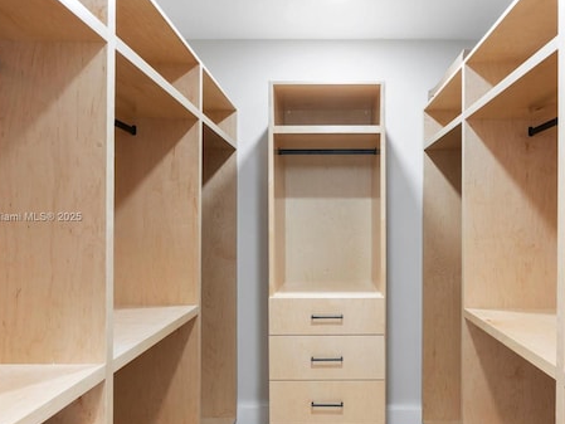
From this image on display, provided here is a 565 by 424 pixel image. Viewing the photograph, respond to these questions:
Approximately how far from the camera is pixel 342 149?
2567 mm

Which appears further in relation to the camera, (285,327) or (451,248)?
(451,248)

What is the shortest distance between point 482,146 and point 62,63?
136 cm

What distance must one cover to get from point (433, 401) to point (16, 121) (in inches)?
91.1

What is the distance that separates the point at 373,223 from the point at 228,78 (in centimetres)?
110

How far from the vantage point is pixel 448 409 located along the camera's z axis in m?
2.55

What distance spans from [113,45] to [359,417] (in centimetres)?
168

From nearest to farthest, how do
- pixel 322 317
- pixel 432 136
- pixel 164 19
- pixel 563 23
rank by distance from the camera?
pixel 563 23, pixel 164 19, pixel 322 317, pixel 432 136

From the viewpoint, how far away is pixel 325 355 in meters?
2.08

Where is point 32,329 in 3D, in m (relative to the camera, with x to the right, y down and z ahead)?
(-0.53, 0.25, 1.10)

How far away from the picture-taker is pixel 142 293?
1.91 metres

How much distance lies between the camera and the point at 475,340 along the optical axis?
1.76 metres

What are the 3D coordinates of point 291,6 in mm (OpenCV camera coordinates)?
(44, -933, 2294)

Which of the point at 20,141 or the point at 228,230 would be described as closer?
the point at 20,141

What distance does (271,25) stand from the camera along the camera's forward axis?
252cm

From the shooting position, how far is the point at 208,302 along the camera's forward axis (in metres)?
2.65

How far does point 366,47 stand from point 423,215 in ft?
3.13

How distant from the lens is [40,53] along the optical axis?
1124 millimetres

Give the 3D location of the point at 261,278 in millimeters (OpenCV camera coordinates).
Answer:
(-111, 359, 2710)

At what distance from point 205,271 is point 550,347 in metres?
1.79

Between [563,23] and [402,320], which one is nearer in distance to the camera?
[563,23]

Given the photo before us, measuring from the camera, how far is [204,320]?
264 cm

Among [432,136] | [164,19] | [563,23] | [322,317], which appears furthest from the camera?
[432,136]
